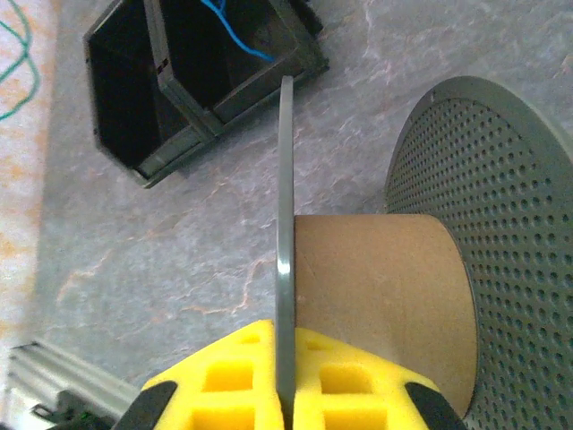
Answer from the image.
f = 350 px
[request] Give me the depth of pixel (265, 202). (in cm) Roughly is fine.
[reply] Approximately 32 cm.
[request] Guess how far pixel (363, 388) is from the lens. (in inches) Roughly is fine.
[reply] Approximately 3 in.
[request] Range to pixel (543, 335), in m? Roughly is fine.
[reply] Approximately 0.10 m.
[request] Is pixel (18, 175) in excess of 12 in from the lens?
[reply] Yep.
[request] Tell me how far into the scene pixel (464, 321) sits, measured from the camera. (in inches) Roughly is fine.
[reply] Approximately 5 in.
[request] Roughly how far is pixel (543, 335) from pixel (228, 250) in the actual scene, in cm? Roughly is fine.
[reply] Approximately 28 cm.
